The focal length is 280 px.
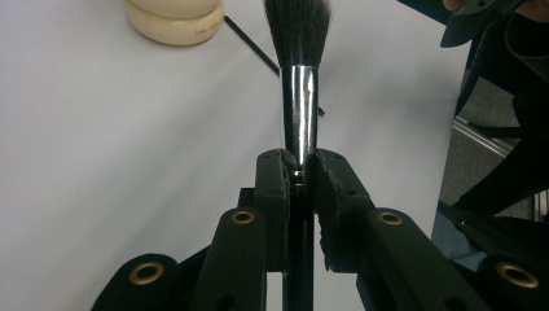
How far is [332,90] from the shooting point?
1.040 feet

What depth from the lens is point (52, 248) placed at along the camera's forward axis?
0.187 metres

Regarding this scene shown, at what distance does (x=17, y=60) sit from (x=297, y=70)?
29.0 centimetres

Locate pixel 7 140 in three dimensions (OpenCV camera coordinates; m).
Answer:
(-0.204, -0.012, 0.213)

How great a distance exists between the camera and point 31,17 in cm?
27.2

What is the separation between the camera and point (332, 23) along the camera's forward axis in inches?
14.78

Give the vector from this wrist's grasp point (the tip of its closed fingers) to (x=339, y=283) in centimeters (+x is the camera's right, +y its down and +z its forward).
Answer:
(4.1, 9.2, 10.5)

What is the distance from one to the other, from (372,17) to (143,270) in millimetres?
448

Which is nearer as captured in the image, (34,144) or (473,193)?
(34,144)

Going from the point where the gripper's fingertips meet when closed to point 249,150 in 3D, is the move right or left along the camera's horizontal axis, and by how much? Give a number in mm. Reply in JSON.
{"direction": "left", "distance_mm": 33}

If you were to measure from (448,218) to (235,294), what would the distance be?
0.461 meters

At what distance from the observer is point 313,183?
0.089 meters

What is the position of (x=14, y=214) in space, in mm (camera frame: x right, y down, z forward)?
(-178, 40, 191)

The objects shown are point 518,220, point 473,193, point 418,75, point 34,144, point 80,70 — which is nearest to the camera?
point 34,144

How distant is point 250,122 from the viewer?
271mm

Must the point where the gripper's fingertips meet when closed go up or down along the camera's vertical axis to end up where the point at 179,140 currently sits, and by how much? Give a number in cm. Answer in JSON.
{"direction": "up", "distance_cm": 2.1}

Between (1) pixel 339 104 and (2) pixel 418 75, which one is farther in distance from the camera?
(2) pixel 418 75

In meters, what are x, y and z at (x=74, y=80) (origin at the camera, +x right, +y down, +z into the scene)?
(-0.179, -0.067, 0.250)

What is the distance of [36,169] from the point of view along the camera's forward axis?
0.208 metres

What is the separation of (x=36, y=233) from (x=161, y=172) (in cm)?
8.8

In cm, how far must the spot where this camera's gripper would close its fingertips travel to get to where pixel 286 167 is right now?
2.6

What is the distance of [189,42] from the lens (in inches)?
11.39

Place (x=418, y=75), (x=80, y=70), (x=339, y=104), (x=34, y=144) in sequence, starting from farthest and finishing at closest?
1. (x=418, y=75)
2. (x=339, y=104)
3. (x=80, y=70)
4. (x=34, y=144)

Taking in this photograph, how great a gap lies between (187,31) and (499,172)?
19.74 inches

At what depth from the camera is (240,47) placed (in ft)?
1.038

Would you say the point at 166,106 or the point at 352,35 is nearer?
the point at 166,106

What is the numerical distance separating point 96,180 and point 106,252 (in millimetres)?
56
